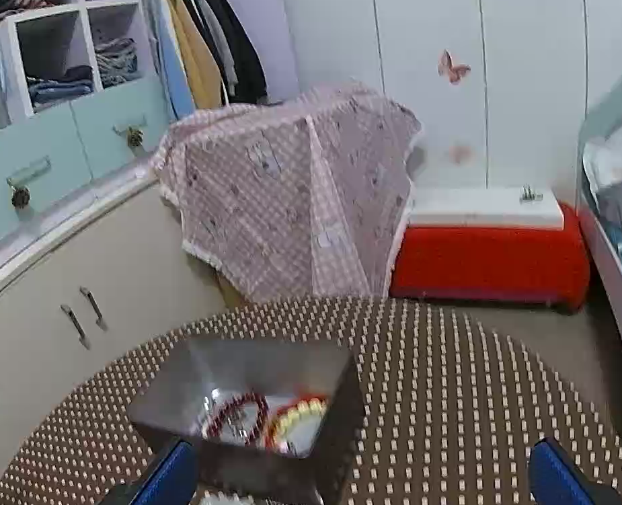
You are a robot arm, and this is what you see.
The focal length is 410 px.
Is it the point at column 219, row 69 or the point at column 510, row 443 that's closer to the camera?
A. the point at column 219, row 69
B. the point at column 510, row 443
B.

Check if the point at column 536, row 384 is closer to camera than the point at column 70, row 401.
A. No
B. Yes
B.

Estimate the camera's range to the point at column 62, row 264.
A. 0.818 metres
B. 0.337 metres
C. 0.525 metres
A.

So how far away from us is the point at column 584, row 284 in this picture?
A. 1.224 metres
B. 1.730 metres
A.

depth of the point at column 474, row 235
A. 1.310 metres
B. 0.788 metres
A.

